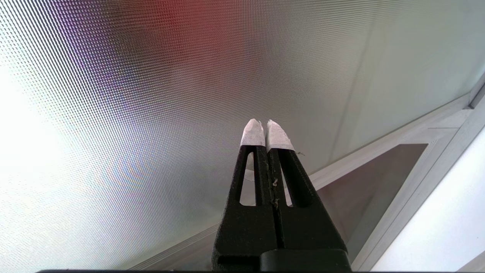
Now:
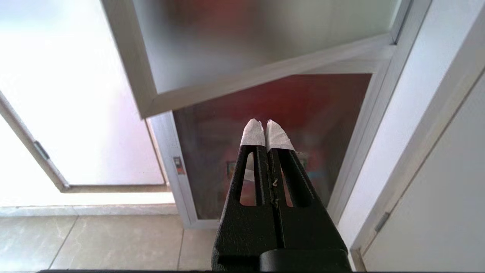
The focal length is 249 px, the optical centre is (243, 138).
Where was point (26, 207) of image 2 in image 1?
out of view
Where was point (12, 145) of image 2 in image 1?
out of view
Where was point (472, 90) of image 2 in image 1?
out of view
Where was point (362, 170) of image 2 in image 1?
[393, 247]
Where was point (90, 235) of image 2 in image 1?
out of view
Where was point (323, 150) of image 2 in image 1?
[344, 227]
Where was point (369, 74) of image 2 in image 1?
[424, 145]
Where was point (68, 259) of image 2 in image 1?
out of view
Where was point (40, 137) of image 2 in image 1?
out of view
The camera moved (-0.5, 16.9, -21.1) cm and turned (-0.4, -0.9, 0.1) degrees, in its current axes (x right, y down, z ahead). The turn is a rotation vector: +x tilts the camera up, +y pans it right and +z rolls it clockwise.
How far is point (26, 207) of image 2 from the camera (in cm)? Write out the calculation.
Match in image 1: out of view, so can't triangulate
Depth ≈ 132.8 cm
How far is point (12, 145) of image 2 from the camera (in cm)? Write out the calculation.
Match in image 1: out of view, so can't triangulate
Depth ≈ 103.8 cm
